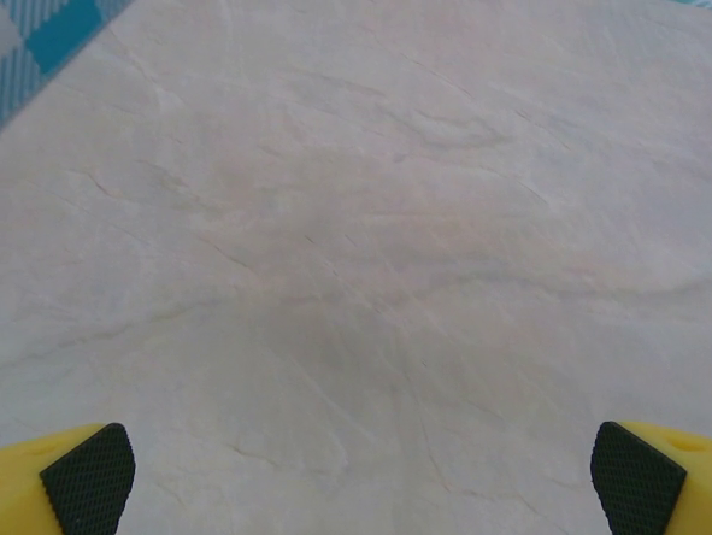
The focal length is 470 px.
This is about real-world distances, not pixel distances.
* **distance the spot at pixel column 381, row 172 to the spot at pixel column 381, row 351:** 4.8 inches
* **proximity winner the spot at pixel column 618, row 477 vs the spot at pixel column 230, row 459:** The spot at pixel column 618, row 477
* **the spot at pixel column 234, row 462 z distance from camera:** 8.7 inches
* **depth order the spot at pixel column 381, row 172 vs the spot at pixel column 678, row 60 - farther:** The spot at pixel column 678, row 60
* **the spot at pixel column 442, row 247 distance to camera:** 11.3 inches
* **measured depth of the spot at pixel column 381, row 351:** 10.0 inches
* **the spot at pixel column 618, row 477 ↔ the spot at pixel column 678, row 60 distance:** 17.0 inches
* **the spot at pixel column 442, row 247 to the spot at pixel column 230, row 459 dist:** 6.5 inches
